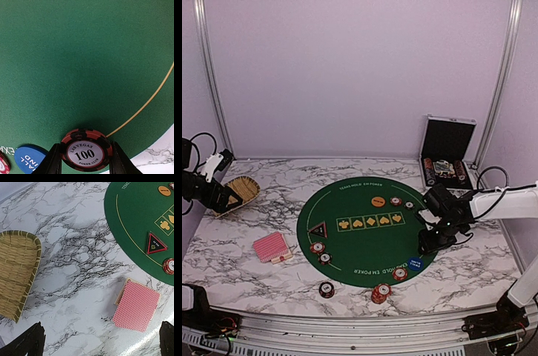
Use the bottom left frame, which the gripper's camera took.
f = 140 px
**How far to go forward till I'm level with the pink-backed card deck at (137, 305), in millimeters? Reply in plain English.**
About 138 millimetres, forward only.

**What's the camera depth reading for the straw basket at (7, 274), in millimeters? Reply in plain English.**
The depth is 293 millimetres.

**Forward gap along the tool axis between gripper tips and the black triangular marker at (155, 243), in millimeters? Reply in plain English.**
266 millimetres ahead.

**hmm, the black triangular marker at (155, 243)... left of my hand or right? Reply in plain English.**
That's right.

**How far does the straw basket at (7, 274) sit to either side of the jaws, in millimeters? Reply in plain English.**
It's 233 millimetres left.

